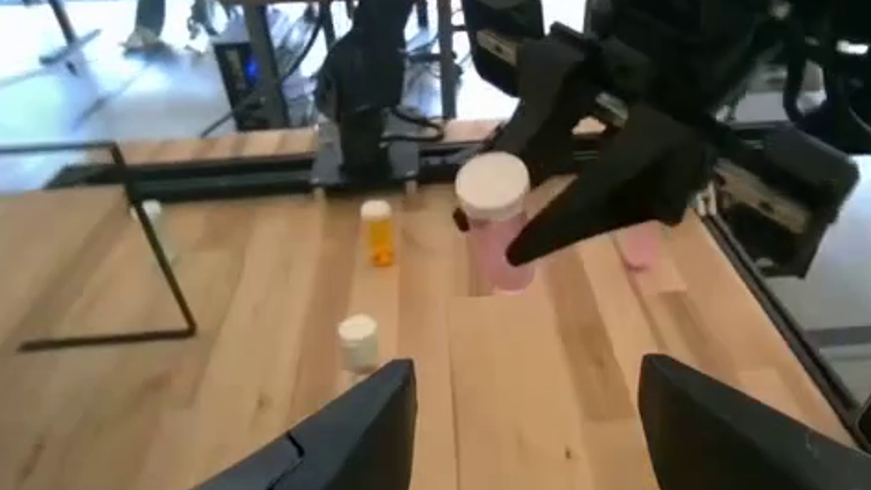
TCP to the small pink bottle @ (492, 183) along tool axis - 12 centimeters
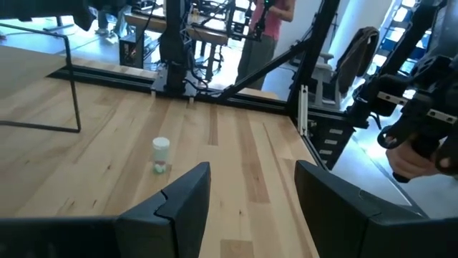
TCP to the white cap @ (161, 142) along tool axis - 25 centimeters
